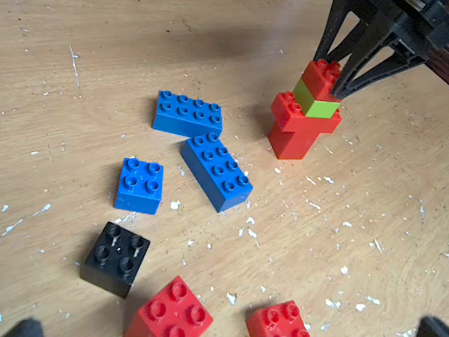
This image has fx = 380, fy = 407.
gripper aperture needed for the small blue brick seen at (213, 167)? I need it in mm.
35 millimeters.
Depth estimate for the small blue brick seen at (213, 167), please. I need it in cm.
30.8 centimeters.
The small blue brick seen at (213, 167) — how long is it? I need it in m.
0.063 meters.
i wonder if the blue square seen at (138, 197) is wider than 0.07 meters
No.
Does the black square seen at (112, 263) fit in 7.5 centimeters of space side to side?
Yes.
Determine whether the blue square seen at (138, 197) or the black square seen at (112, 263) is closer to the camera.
The black square.
